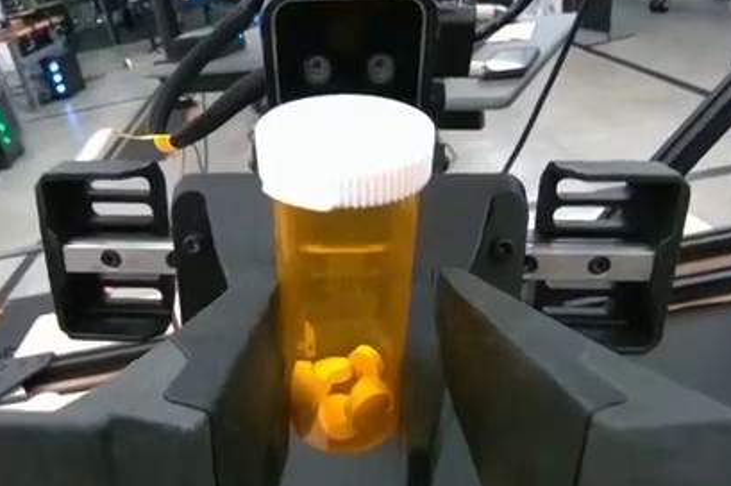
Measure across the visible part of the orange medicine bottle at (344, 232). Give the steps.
True size ≈ 6.2 cm
Edge pixels: (344, 95), (344, 452)
Apparent size = 452 - 95 = 357 px
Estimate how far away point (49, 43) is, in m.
5.209
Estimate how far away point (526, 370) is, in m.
0.071
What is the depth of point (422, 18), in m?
0.156
